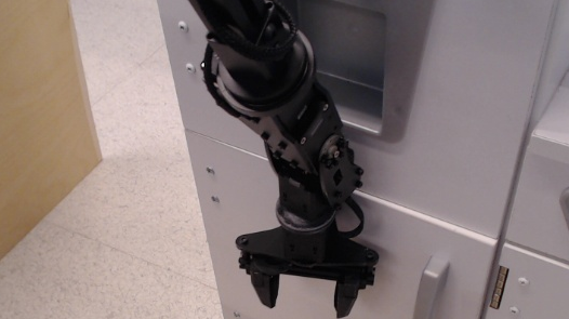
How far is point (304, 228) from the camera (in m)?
0.43
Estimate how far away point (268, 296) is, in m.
0.51
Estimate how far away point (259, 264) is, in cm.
48.5
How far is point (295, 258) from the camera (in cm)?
46.8
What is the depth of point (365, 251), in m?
0.47
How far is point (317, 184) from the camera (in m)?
0.41
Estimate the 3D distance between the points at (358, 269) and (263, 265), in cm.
7.0
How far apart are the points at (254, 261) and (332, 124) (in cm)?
15.2
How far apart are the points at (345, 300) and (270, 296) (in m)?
0.06
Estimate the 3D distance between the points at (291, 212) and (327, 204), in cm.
2.5
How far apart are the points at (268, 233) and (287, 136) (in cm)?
15.0
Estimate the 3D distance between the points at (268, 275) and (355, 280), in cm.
6.4
